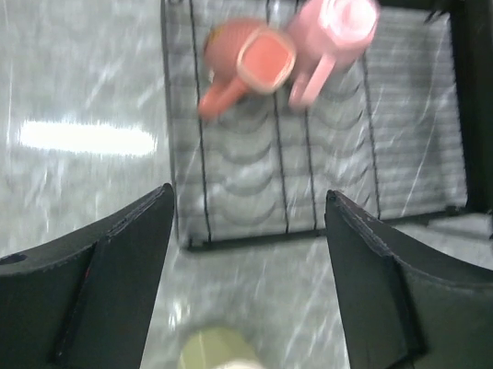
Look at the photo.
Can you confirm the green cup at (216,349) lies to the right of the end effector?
No
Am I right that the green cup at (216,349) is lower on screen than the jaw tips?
Yes
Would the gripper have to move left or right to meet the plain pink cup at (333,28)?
Right
